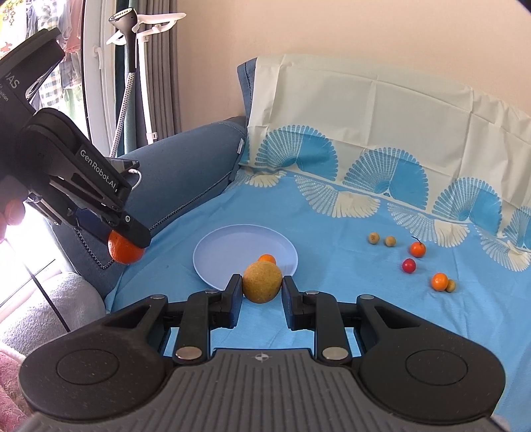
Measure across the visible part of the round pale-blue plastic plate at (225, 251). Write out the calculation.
Actual span ≈ 19.3 cm
Opposite edges: (193, 264), (291, 243)
Apparent span = √((291 − 193)² + (264 − 243)²) = 100 px
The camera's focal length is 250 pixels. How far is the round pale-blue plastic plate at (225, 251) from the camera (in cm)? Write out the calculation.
Distance = focal length × actual span ÷ apparent span = 250 × 19.3 ÷ 100 = 48.2 cm
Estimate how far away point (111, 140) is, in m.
1.003
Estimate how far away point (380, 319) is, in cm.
7.2
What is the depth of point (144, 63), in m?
0.694
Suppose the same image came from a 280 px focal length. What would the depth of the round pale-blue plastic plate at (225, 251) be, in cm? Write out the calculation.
Distance = focal length × actual span ÷ apparent span = 280 × 19.3 ÷ 100 = 54.0 cm
